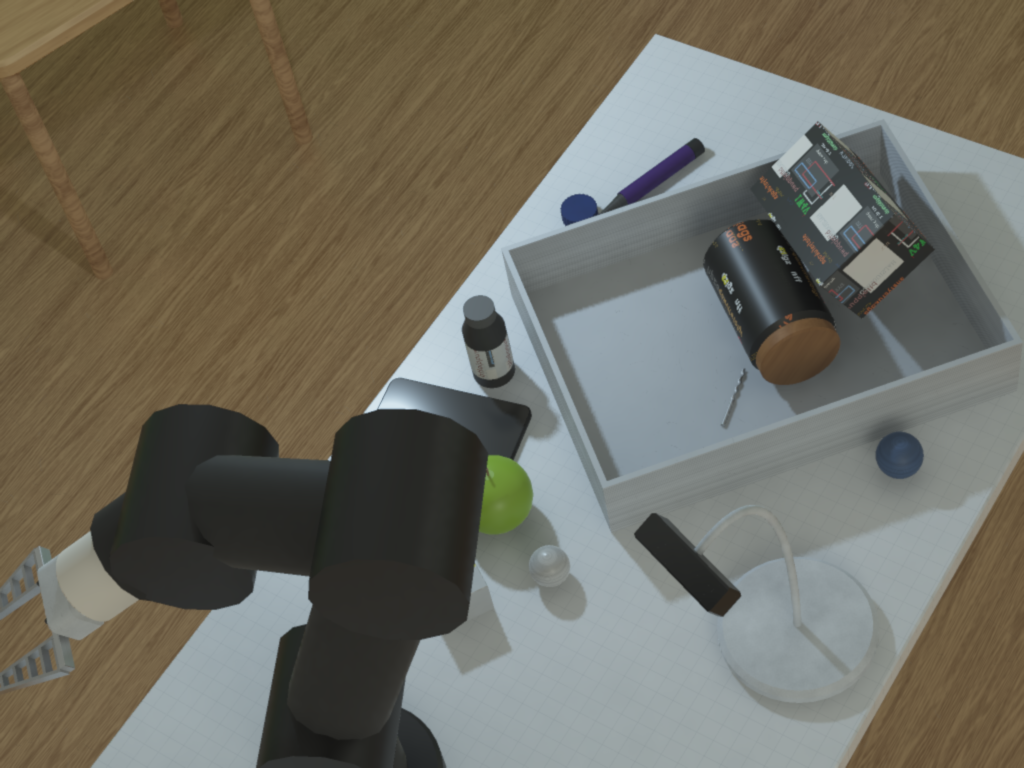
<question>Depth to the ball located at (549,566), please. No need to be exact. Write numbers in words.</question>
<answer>One hundred seventy-four centimetres.</answer>
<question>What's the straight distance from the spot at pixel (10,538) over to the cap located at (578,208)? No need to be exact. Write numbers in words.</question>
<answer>One hundred twelve centimetres.</answer>
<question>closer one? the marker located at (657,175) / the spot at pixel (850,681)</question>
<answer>The spot at pixel (850,681).</answer>
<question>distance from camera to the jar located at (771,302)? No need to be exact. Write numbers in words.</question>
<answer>One hundred eighty-one centimetres.</answer>
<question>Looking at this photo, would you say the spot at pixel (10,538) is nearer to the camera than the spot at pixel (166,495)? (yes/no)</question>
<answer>No.</answer>
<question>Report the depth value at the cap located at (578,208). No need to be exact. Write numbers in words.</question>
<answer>Two hundred centimetres.</answer>
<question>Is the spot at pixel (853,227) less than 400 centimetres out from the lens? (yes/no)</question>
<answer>Yes.</answer>
